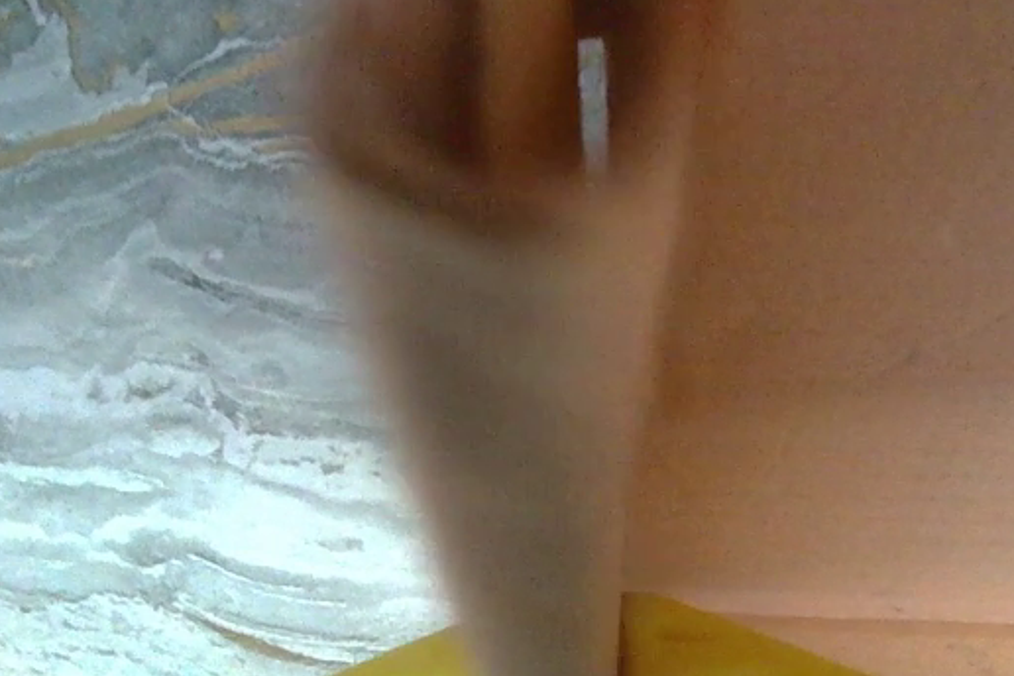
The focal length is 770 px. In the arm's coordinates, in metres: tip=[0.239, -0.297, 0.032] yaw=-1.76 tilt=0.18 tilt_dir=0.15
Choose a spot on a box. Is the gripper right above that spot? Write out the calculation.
Box: at (513, 466)
Spot straight below the gripper: (594, 590)
Offset right in the image: about -0.011 m
Offset up in the image: about 0.018 m
Image right, in the arm's axes = (cos(yaw), sin(yaw)) = (cos(-1.76), sin(-1.76)) = (-0.188, -0.982)
Image up, in the arm's axes = (-sin(yaw), cos(yaw)) = (0.982, -0.188)
Move = offset right * image right + offset up * image up = -0.011 * (-0.188, -0.982) + 0.018 * (0.982, -0.188) = (0.020, 0.007) m
Goal = tip + move = (0.239, -0.297) + (0.020, 0.007) = (0.259, -0.290) m
Distance to move = sqrt(0.020^2 + 0.007^2) = 0.021 m
Lined up (within 0.02 m)? 0.021 >= 0.02, so no
